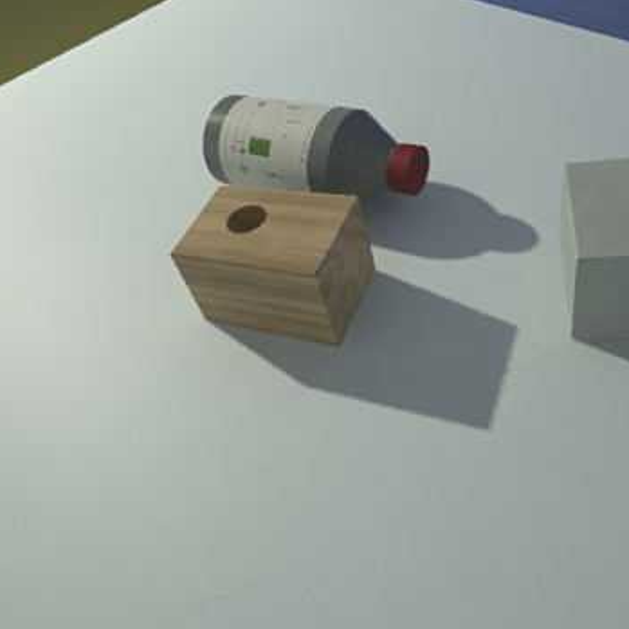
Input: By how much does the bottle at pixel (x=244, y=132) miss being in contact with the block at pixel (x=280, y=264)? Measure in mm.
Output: ~29 mm
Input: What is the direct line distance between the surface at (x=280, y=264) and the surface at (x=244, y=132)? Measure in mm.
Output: ~132 mm
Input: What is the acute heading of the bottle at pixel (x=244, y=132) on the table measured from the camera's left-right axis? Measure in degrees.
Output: ~32 degrees
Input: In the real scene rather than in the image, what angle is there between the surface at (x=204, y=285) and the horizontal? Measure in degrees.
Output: ~90 degrees
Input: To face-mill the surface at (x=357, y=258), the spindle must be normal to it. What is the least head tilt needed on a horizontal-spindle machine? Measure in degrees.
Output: ~0 degrees
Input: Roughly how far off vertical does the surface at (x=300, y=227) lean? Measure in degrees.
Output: ~90 degrees
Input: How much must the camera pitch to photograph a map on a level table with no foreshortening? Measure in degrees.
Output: ~43 degrees
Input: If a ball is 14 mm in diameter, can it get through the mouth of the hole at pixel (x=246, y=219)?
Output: Yes
